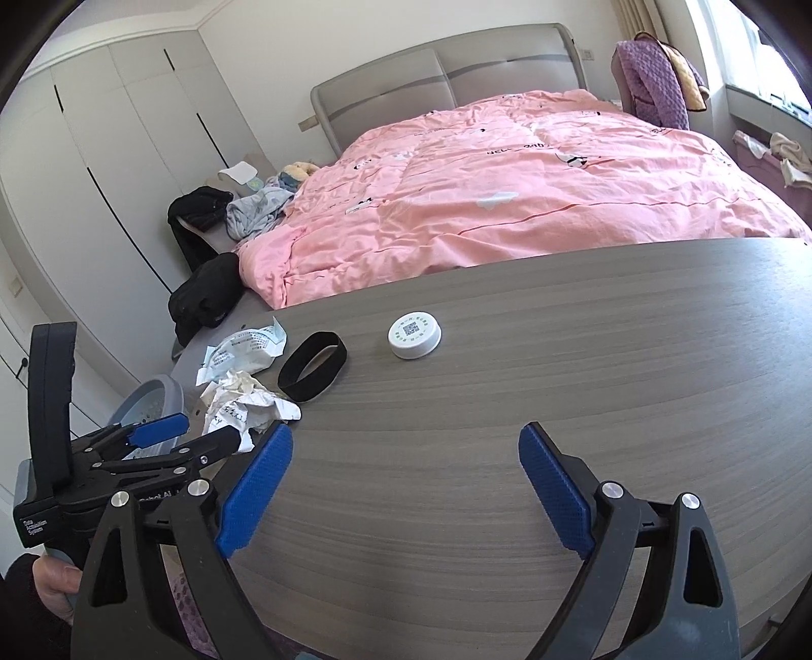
Input: Does a 6 cm opening suffice to grasp the small white round disc across its width?
1) No
2) Yes
Output: 2
Input: Which is nearer to us in this shot, the pink duvet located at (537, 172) or the small white round disc?
1) the pink duvet
2) the small white round disc
Output: 2
Input: The pink duvet located at (537, 172) from the small white round disc located at (415, 333), distance?
1) 57.1 cm
2) 28.8 cm
Output: 1
